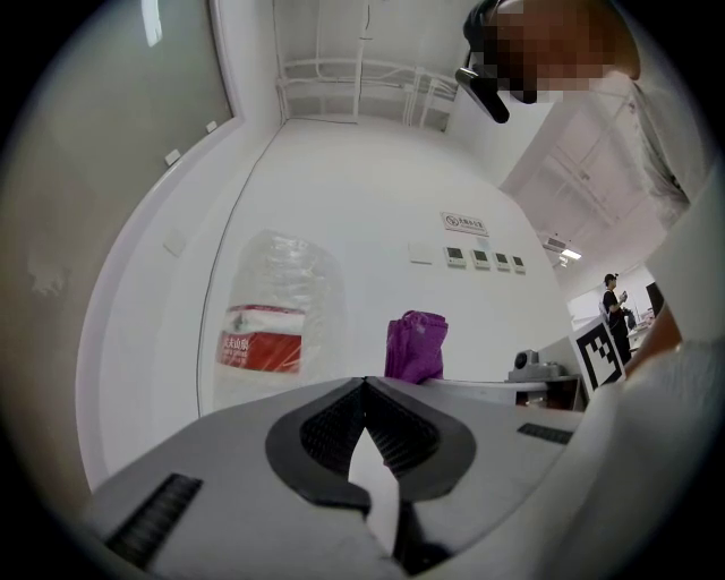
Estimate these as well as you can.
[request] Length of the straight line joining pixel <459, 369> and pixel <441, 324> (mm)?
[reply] 484
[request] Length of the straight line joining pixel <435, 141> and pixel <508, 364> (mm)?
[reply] 1842
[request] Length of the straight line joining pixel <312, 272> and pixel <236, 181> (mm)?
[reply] 944
